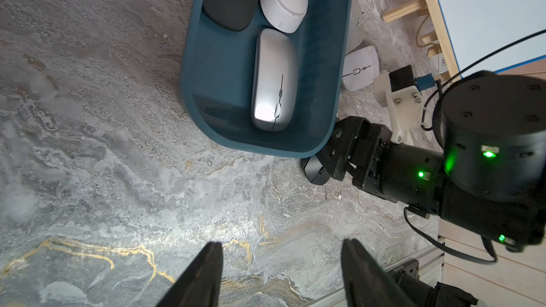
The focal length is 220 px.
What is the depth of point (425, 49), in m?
0.540
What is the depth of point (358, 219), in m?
0.384
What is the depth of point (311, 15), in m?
0.283
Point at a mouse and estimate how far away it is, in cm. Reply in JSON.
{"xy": [275, 78], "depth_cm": 23.7}
